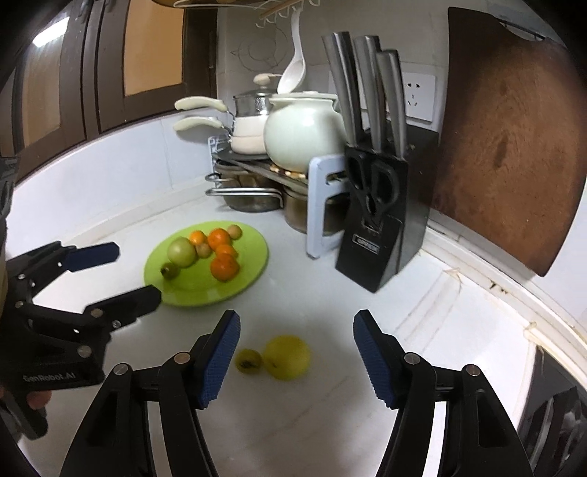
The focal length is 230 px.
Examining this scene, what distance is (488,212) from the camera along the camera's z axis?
0.849 feet

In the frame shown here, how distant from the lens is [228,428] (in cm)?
16.9

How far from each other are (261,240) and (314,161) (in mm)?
172

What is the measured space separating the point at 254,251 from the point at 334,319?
17.5cm

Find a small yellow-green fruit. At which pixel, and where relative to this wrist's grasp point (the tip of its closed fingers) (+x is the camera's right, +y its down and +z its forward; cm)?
[248, 360], offset (-5.1, 7.6, 8.2)

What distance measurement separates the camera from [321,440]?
162mm

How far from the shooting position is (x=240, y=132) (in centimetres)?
42.8

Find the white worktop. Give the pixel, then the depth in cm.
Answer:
(312, 422), 17.8 cm

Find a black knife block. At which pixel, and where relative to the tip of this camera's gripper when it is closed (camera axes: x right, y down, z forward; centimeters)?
[368,263], offset (10.0, -2.1, 17.8)

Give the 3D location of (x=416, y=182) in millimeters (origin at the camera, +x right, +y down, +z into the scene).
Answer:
(139, -80, 228)

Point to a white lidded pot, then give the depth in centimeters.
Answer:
[303,128], 28.5 centimeters

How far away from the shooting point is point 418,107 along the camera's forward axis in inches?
11.72

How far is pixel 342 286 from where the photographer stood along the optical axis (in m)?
0.33

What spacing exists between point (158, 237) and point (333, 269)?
37.9cm

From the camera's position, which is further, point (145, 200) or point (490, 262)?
point (145, 200)

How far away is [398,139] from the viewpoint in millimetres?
181

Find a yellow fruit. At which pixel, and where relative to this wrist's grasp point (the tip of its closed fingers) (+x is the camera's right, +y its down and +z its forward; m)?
[288, 357], offset (-0.009, 0.064, 0.070)

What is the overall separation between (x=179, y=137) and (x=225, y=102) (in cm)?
16.5

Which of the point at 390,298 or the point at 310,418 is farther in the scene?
the point at 390,298

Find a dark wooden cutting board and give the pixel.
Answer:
[514,139]

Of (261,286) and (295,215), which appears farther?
(295,215)

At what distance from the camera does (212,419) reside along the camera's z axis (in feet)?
0.57

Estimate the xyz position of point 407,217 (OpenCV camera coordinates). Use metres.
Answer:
(0.134, -0.042, 0.250)
